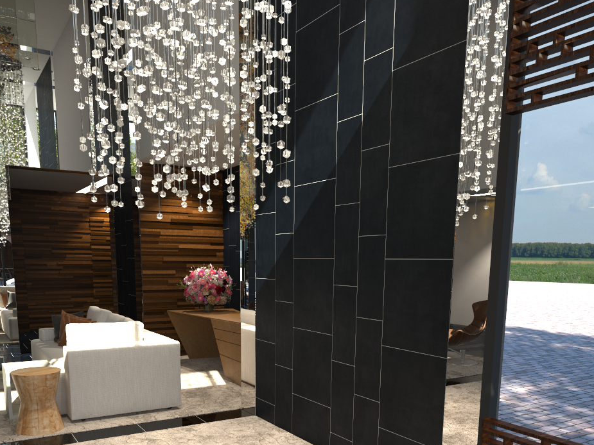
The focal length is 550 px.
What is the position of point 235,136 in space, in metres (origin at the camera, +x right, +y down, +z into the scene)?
(-0.68, -0.91, 6.51)

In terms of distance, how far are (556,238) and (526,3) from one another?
1.03 metres

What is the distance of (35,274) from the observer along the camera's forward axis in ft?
36.7

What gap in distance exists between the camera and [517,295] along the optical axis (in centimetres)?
274

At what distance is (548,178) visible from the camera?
268 centimetres

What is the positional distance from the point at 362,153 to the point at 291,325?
4.93 feet

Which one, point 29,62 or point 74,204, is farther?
point 74,204

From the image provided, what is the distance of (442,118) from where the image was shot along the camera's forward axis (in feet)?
10.8

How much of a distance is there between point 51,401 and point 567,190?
13.5 ft

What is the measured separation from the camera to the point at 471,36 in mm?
3167

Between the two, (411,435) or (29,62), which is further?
(29,62)

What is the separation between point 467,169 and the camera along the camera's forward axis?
3.10 metres

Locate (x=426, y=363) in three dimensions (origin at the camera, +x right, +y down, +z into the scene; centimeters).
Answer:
(77, 82, 320)

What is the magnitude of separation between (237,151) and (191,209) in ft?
5.16

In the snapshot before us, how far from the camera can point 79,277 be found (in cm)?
1163

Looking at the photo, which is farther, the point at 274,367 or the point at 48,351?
the point at 48,351

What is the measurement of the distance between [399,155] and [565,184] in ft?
3.75

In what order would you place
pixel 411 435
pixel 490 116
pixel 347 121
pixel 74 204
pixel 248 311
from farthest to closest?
1. pixel 74 204
2. pixel 248 311
3. pixel 347 121
4. pixel 411 435
5. pixel 490 116

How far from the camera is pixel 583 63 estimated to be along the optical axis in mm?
2494

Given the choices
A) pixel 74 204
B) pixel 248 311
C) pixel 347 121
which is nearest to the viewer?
pixel 347 121

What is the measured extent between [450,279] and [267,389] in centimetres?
234

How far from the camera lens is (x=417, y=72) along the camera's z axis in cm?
349

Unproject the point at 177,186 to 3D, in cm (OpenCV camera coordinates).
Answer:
(-174, -49, 842)
